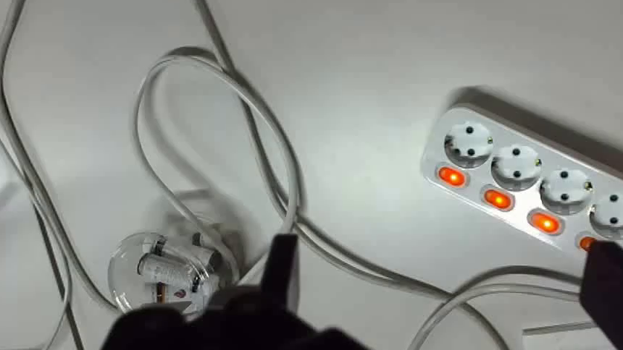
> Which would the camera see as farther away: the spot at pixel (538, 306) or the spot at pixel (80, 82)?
the spot at pixel (80, 82)
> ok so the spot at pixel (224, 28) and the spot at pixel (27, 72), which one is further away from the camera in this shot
the spot at pixel (27, 72)
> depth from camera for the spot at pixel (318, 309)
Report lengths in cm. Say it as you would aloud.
fifty-seven centimetres
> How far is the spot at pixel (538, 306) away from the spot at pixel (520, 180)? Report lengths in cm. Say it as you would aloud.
fourteen centimetres
